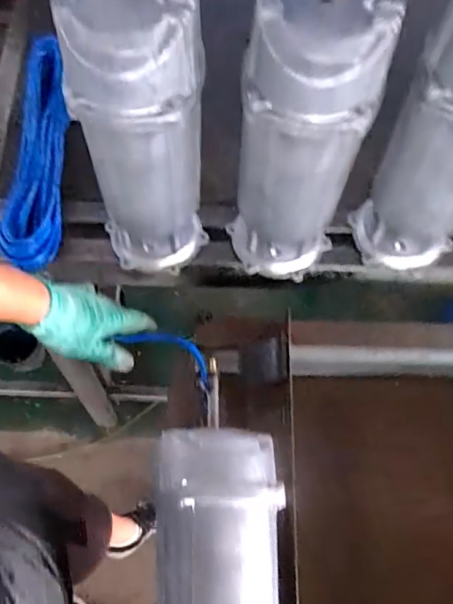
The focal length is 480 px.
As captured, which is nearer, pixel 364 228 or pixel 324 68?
pixel 324 68

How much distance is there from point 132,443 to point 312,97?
3.603 ft

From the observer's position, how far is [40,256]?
2.168ft

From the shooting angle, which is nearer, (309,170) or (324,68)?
(324,68)

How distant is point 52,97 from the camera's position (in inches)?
30.47

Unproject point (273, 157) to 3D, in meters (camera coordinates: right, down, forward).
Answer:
(0.042, -0.128, 0.556)

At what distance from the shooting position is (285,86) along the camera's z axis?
499 millimetres

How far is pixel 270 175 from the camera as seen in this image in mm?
577

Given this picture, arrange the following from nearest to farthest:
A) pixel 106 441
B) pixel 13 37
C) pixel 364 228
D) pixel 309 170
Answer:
pixel 309 170 < pixel 364 228 < pixel 13 37 < pixel 106 441

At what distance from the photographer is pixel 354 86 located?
1.603ft

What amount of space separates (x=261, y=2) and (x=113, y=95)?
142 millimetres

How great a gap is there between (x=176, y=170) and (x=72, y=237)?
0.26m

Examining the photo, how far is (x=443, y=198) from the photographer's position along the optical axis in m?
0.60

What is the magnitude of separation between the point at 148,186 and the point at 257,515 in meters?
0.36

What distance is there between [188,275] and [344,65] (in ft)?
1.08

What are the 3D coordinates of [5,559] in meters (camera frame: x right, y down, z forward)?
(-0.180, 0.209, 0.331)

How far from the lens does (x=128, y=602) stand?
111.1 centimetres

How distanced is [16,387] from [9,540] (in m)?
1.02

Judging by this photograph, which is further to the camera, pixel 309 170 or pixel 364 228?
pixel 364 228

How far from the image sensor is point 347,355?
674 millimetres

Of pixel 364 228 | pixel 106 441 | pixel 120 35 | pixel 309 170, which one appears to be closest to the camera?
pixel 120 35

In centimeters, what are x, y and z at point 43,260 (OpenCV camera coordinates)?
(-25.1, -3.9, 66.7)

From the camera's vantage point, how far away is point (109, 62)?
47.3 centimetres
